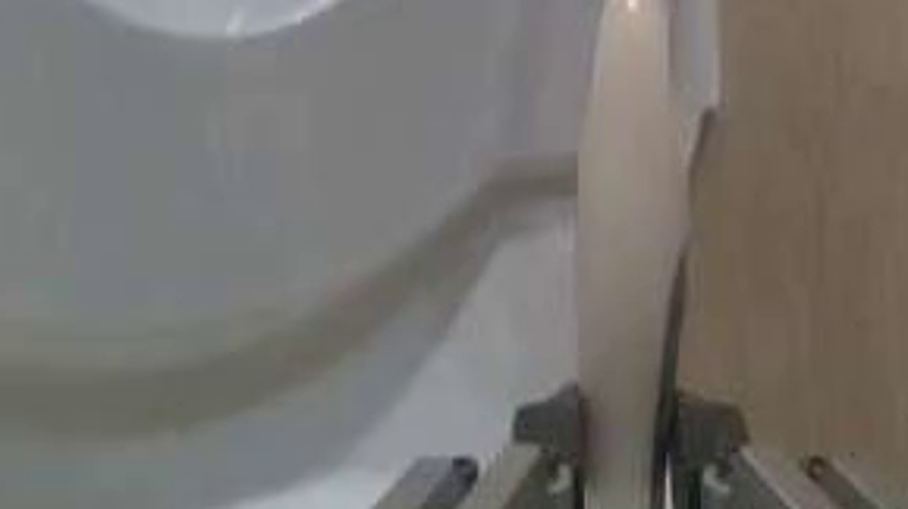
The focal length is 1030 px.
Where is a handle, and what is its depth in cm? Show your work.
Pixel: (629, 174)
Edges: (577, 257), (683, 261)
Apparent size = √((683 - 577)² + (261 - 257)²) = 106 px
Physical size ≈ 1.9 cm
Depth = focal length × physical size / apparent size = 1030 × 1.9 / 106 = 18.5 cm
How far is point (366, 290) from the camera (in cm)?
29.8
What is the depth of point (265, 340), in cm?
28.9
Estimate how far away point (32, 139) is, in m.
0.237
